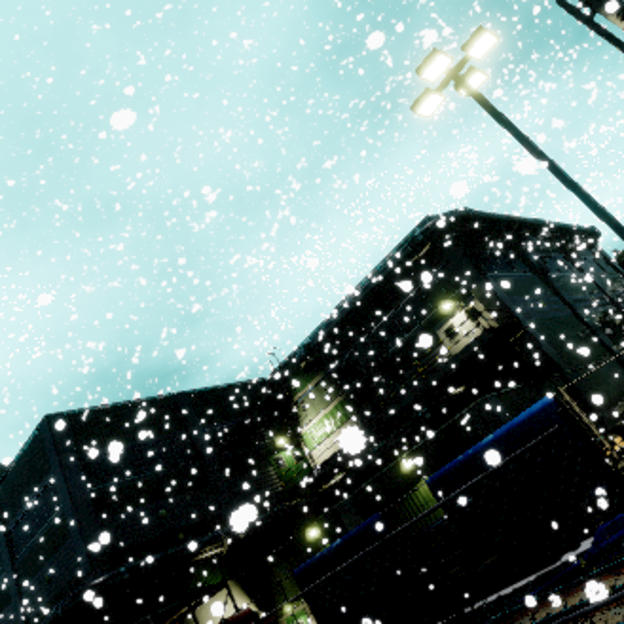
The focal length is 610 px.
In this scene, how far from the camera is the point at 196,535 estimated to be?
32.2 meters

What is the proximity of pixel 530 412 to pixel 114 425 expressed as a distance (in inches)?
940

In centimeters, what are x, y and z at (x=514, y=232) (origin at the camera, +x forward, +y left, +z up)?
(3835, -1190, 507)

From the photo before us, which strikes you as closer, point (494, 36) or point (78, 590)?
point (494, 36)

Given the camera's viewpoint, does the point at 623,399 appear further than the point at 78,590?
Yes

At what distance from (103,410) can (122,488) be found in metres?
4.23

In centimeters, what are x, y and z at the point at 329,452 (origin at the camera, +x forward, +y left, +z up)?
(3976, -70, -827)

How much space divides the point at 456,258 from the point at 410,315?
432 centimetres

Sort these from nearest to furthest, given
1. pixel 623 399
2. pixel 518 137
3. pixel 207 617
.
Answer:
1. pixel 518 137
2. pixel 207 617
3. pixel 623 399

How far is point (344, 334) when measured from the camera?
3813 cm

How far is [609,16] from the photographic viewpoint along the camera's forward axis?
1259 centimetres

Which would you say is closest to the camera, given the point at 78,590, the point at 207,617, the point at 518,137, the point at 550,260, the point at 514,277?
the point at 518,137

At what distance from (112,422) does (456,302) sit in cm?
1873

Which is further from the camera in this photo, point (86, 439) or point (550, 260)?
point (550, 260)

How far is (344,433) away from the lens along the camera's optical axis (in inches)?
157

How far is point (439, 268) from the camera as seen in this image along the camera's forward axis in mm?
34094

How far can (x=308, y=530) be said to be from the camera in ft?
99.9

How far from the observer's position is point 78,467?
1172 inches

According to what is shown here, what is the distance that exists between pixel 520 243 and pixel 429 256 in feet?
32.0

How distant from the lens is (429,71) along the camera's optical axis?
45.3ft

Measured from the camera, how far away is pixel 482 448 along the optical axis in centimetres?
1555

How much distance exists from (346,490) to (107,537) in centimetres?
2791

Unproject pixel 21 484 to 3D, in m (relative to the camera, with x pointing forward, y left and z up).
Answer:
(32.49, 15.65, -9.11)
